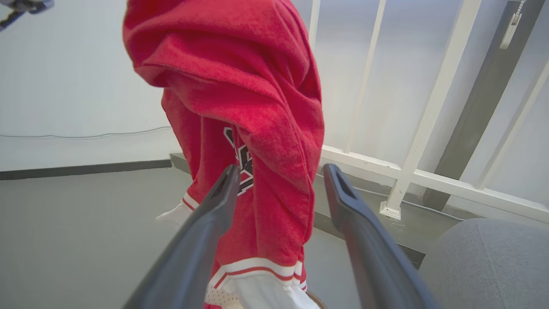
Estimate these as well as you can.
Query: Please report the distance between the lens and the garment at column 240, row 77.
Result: Approximately 100mm.
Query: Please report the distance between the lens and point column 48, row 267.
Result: Approximately 554mm.
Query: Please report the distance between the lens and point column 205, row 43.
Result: Approximately 101mm.
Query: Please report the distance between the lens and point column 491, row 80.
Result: Approximately 640mm.
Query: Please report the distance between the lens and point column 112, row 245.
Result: Approximately 646mm.
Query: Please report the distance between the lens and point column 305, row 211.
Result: Approximately 149mm.
